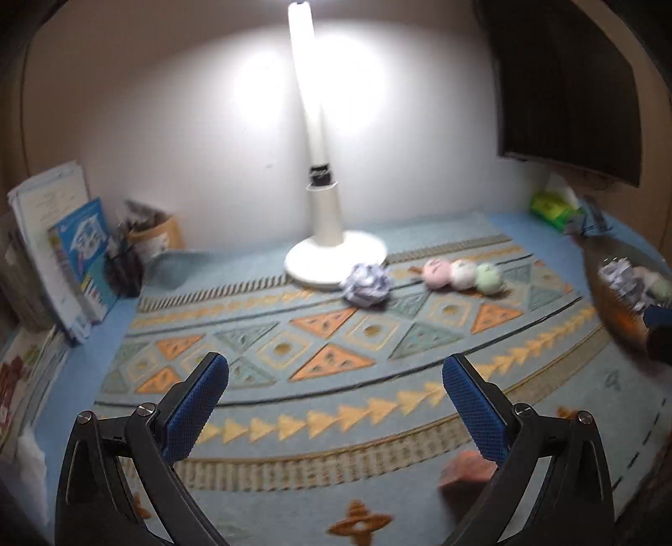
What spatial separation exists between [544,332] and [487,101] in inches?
18.08

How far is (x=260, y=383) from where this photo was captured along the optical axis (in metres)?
0.236

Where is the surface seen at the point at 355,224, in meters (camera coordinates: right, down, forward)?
(0.042, -0.105, 0.481)

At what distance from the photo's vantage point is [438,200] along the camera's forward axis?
47.7 cm

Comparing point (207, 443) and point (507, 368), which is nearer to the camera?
point (207, 443)

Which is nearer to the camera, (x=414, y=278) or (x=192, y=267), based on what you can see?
(x=414, y=278)

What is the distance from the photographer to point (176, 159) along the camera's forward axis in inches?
14.25

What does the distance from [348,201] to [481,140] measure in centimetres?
32.1

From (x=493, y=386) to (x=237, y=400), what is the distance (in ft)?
0.732

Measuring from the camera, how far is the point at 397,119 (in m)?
0.385

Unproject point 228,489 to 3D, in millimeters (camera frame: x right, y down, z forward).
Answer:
(-84, 167, 143)

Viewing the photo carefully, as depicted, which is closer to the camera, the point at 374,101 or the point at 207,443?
the point at 207,443

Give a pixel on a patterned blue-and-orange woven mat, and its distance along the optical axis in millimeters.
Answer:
[336,336], 279 millimeters

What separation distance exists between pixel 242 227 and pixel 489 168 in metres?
0.527

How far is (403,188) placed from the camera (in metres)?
0.457

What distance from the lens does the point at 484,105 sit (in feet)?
1.219

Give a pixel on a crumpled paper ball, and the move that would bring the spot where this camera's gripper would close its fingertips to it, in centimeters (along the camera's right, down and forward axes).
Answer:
(366,285), offset (3.8, -2.9, 16.4)

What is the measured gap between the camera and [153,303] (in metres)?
0.370

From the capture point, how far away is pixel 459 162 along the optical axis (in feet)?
1.440
